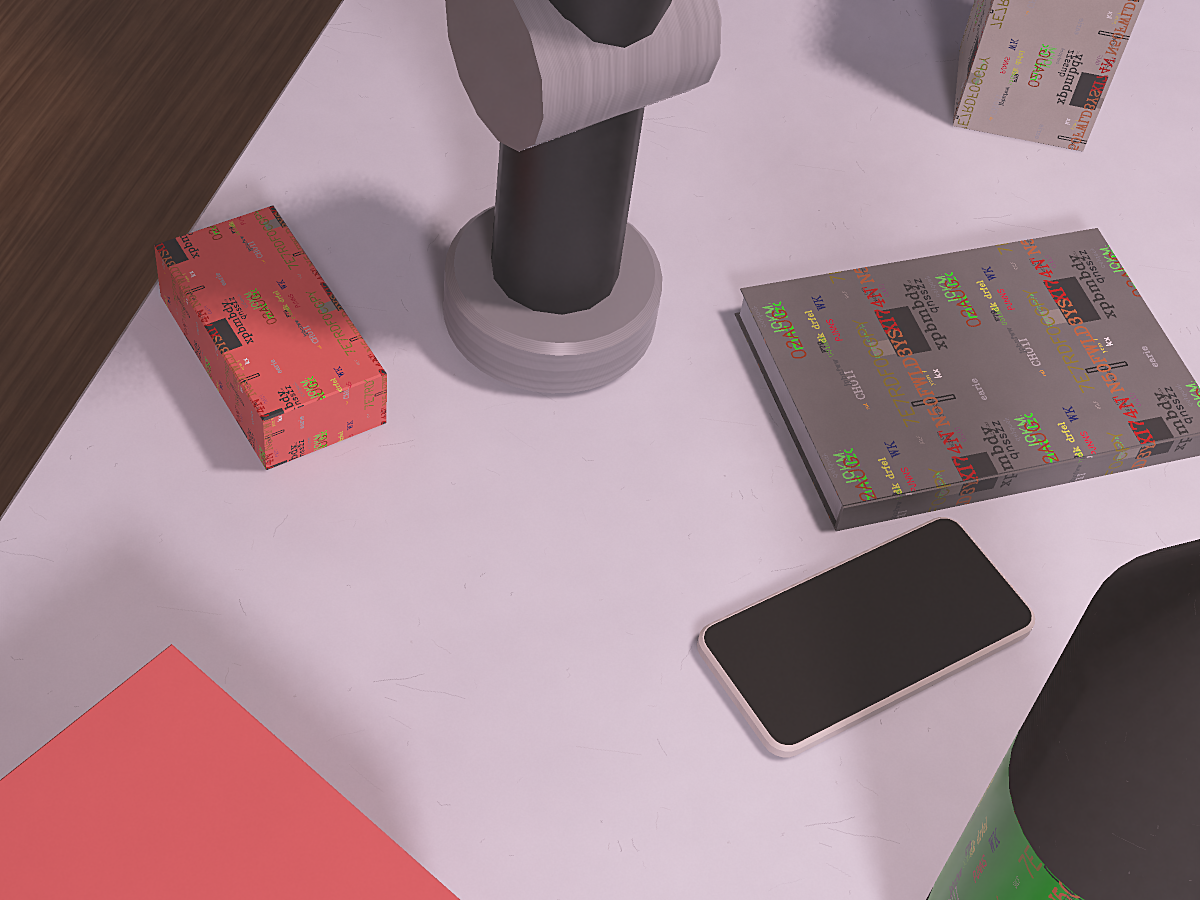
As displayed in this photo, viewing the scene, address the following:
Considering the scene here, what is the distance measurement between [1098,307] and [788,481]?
189mm

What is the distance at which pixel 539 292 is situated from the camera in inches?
33.50

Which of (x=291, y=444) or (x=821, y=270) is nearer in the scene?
(x=291, y=444)

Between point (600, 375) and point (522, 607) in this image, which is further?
point (600, 375)

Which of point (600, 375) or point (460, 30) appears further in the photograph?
point (600, 375)

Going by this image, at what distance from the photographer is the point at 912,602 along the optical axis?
0.814m

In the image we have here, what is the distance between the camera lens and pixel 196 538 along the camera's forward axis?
808mm

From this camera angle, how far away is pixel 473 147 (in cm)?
97.4

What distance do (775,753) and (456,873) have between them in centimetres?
14.0

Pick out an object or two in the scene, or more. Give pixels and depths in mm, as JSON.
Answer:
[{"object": "phone", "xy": [863, 635], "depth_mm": 801}]

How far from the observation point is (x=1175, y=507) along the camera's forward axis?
0.872m

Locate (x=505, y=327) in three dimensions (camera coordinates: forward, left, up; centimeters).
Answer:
(85.3, 4.3, 5.6)

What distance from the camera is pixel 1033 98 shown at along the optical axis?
0.996 metres

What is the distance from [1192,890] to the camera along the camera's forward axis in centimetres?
54.9

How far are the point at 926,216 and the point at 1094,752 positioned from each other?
489 mm

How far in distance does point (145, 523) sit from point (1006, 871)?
401 mm

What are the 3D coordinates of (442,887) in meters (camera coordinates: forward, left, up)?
(0.625, 0.052, -0.146)

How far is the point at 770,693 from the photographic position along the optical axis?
2.556ft
